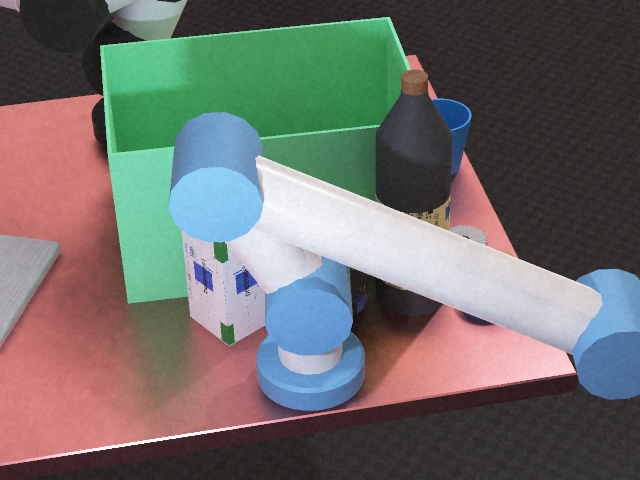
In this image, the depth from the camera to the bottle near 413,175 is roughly 5.5 feet.
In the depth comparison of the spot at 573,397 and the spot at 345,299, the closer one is the spot at 345,299.
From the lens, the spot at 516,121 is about 11.0 feet away.
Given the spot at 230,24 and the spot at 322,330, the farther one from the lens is the spot at 230,24.
